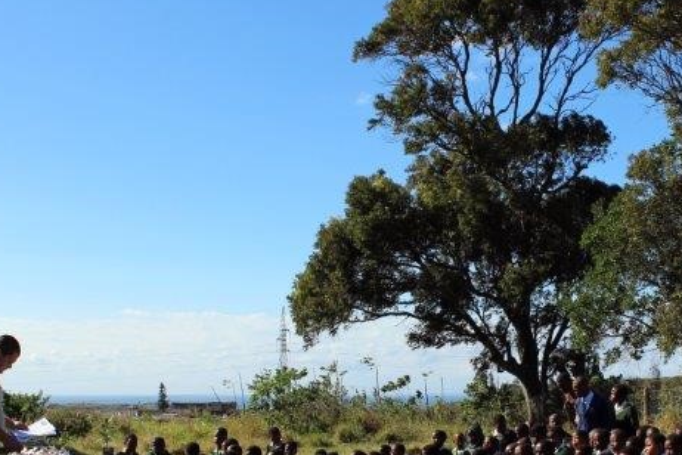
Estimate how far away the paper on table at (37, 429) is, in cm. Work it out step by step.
Endpoints: (18, 440), (53, 424)
Physical size ≈ 30.2 cm
Apparent size = sqrt((53 - 18)^2 + (440 - 424)^2) = 38 px
Focal length ≈ 1030 px
Depth = focal length * physical size / apparent size = 1030 * 30.2 / 38 = 818.6 cm
